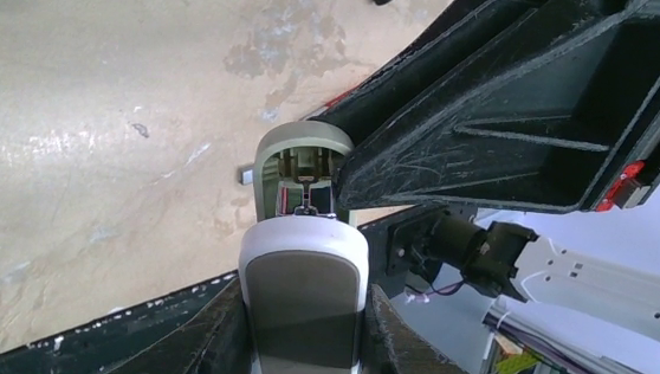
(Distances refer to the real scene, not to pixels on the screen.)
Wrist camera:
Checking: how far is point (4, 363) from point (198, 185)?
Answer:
roughly 17.8 cm
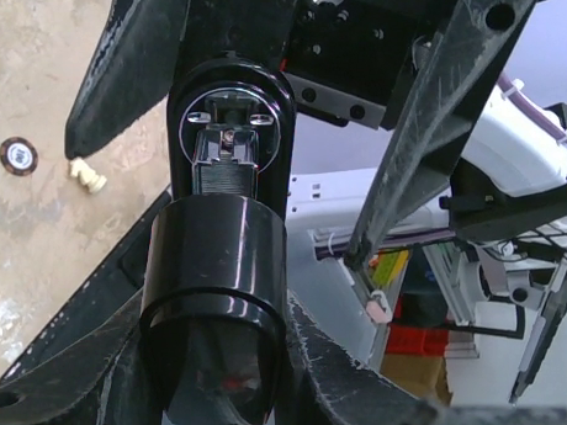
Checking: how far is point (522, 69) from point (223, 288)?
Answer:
roughly 72.6 cm
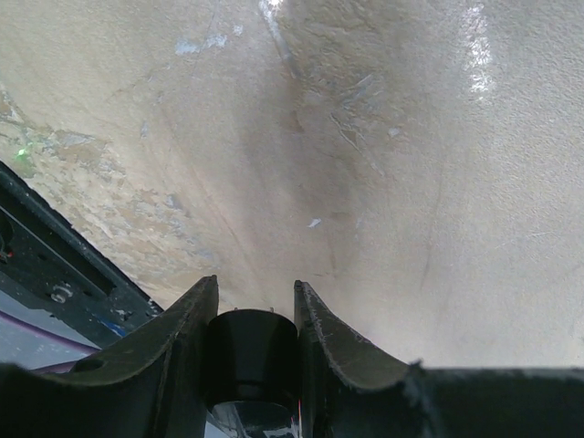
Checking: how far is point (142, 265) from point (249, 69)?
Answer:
roughly 15.6 cm
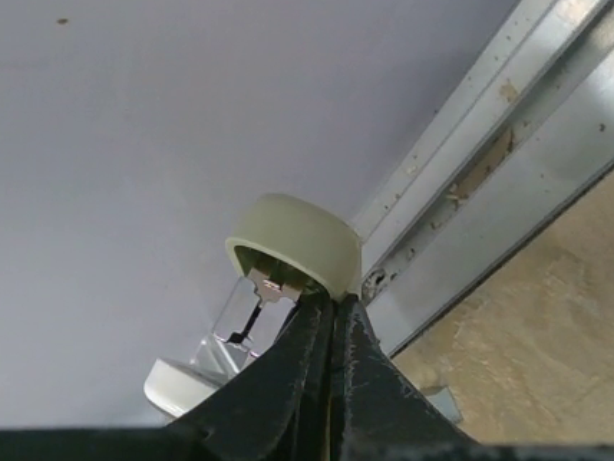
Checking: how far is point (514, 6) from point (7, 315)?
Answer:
roughly 17.7 cm
